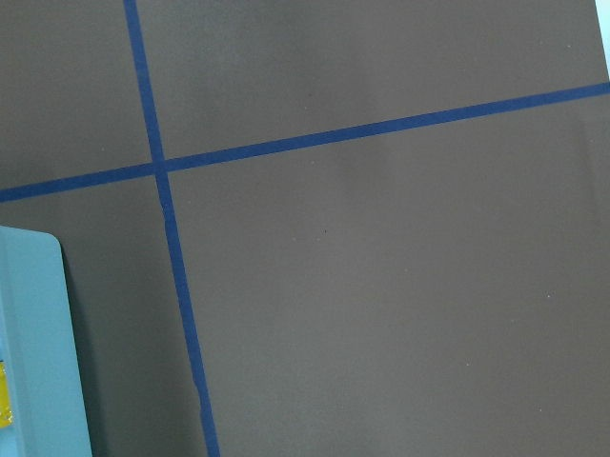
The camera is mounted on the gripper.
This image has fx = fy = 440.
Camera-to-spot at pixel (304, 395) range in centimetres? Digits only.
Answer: 37.1
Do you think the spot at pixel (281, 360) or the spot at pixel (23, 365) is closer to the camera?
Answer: spot at pixel (23, 365)
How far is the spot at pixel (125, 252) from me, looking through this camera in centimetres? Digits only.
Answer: 36.0
